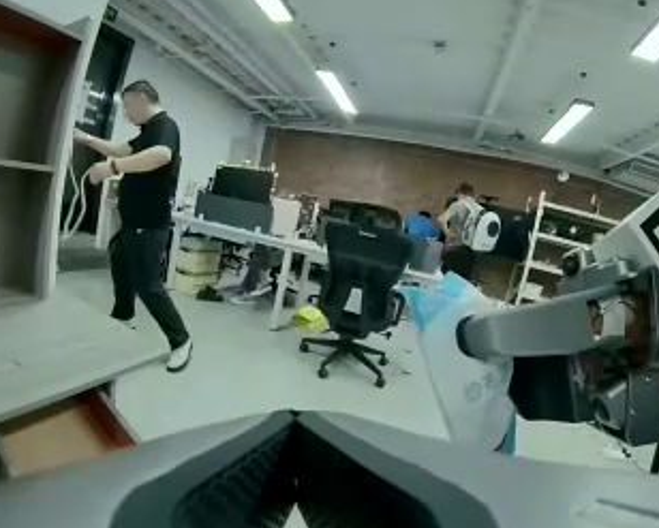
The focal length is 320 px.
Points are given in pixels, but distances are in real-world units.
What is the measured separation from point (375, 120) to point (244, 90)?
2.047 m

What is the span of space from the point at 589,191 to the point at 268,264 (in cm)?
447.8

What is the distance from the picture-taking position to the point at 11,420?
326 mm

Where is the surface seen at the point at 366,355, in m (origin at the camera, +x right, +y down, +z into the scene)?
(0.296, 0.714, 2.469)

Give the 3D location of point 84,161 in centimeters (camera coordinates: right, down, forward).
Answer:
(-264.6, -111.9, 283.9)

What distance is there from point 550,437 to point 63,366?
8.188 feet

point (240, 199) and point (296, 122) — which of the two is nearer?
point (240, 199)

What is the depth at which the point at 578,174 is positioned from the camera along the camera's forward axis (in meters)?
3.976

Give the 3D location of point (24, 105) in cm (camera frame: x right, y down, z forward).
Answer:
(-64.3, -33.9, 46.9)

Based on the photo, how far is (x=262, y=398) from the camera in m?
1.642

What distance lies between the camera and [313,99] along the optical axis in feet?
14.739

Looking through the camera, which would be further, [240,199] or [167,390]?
[240,199]

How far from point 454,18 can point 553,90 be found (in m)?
1.491

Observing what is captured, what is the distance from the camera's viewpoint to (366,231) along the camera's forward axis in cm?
180.9

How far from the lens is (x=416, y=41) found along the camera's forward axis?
274.3 cm

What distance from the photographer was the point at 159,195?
1.459 metres

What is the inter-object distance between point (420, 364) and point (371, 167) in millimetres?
3206

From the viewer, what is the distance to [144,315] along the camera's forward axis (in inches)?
86.93

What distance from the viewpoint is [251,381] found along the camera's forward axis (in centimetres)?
178.1

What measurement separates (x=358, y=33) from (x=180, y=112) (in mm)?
2582

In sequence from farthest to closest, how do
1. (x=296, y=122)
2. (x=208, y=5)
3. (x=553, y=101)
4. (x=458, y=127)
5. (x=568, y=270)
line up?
1. (x=296, y=122)
2. (x=458, y=127)
3. (x=553, y=101)
4. (x=208, y=5)
5. (x=568, y=270)

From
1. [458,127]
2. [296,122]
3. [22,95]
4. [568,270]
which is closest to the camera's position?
[568,270]

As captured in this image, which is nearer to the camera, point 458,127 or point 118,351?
point 118,351
